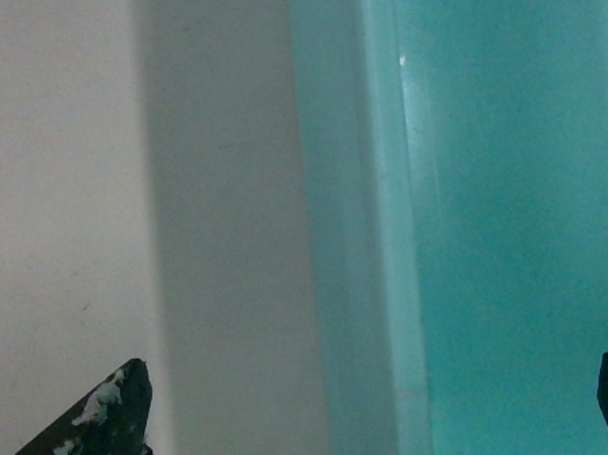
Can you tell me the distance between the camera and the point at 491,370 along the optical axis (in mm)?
155

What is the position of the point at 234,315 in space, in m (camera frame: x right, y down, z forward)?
(-0.019, 0.024, 0.149)

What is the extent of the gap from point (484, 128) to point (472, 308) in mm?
53

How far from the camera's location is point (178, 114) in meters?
0.151

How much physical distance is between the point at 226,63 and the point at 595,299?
127mm

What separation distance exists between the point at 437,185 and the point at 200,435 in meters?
0.095

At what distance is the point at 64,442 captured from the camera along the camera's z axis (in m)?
0.076

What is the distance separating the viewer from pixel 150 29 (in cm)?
15.2

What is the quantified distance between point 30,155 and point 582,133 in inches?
6.11

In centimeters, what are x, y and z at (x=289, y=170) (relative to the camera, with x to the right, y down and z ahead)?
(-0.4, -1.6, 15.3)

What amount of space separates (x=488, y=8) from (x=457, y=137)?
4.0 centimetres

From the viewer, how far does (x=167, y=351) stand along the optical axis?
0.146 meters

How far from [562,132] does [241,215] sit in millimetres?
98

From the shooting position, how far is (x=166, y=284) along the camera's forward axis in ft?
0.484

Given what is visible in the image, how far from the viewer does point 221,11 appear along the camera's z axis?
0.507 ft

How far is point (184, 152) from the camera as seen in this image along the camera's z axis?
5.93 inches

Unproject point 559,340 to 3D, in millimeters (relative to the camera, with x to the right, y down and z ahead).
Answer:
(75, 33, 158)

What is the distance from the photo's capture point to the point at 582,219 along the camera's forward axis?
0.162m
